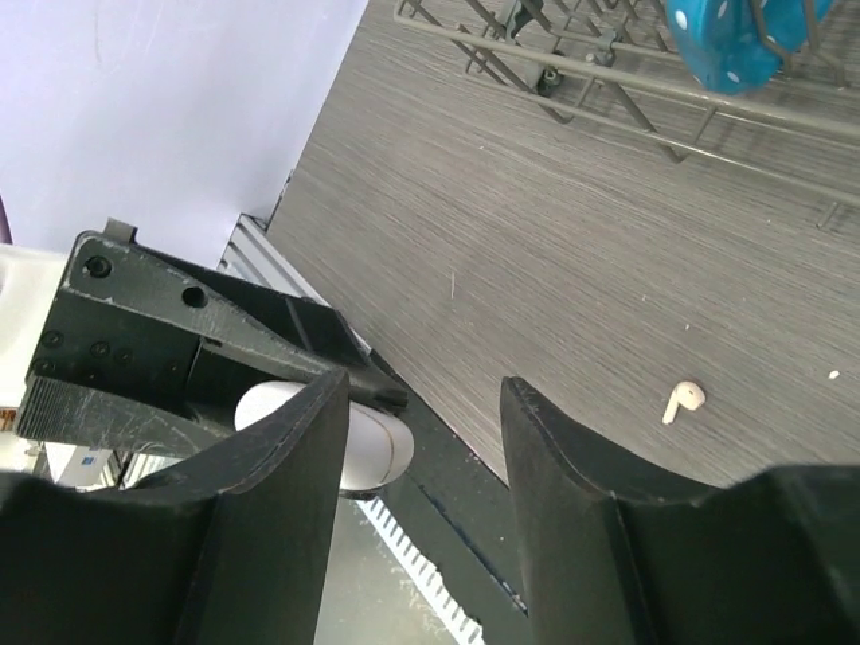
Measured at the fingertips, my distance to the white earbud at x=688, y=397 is 9 inches.
